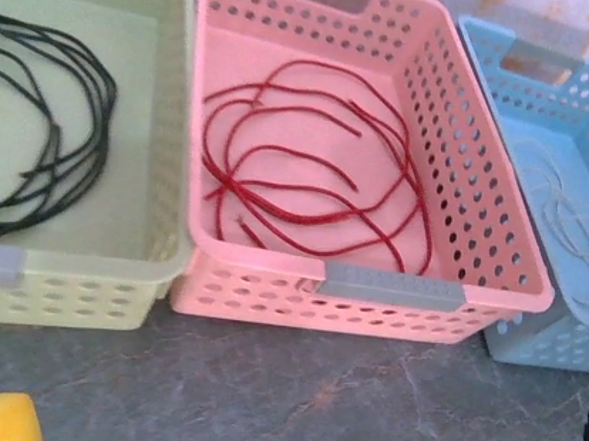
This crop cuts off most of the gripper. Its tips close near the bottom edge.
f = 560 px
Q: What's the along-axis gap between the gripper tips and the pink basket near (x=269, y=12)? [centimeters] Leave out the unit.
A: 42
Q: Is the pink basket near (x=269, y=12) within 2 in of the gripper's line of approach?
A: Yep.
